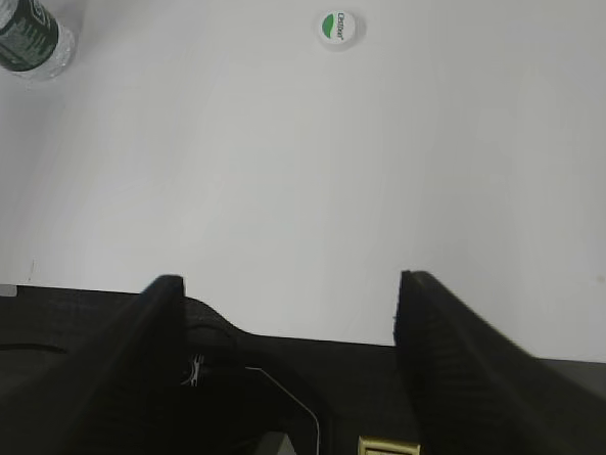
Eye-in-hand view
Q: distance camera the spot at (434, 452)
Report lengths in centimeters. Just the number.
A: 9.9
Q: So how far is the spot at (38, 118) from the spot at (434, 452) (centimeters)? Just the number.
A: 42.5
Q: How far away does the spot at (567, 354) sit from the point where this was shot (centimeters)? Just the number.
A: 35.8
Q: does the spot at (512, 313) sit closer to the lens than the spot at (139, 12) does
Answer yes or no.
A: Yes
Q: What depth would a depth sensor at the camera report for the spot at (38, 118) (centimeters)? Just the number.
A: 41.7
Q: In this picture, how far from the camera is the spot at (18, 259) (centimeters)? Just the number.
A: 40.2
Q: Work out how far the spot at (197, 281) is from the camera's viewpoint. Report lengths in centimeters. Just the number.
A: 38.6
